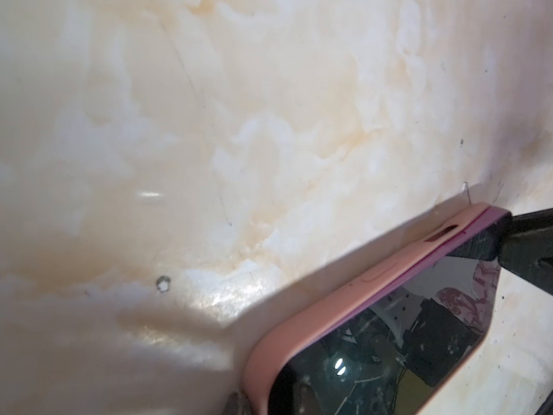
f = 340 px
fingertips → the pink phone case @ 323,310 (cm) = 3.2
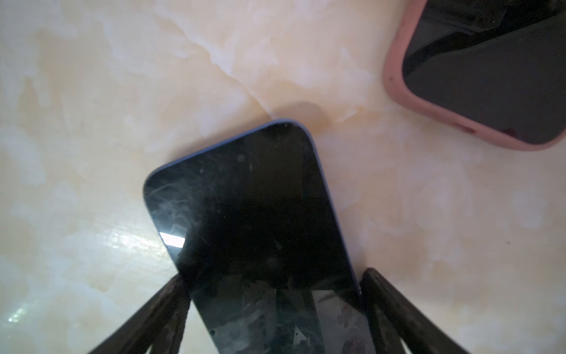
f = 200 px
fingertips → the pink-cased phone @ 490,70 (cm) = 11.8
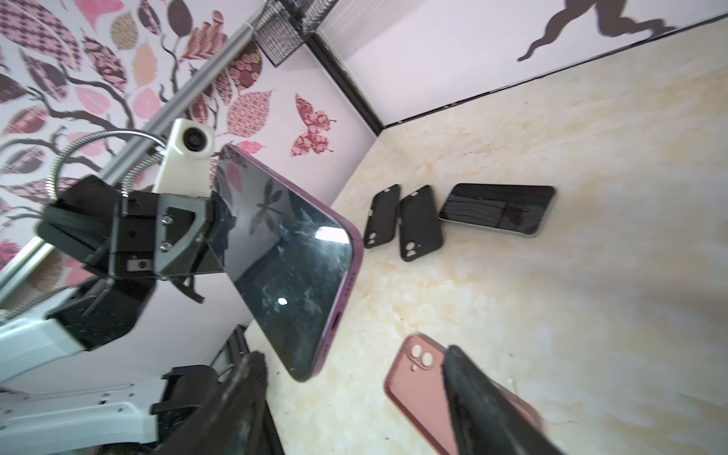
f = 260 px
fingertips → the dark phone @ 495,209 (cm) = 32.7
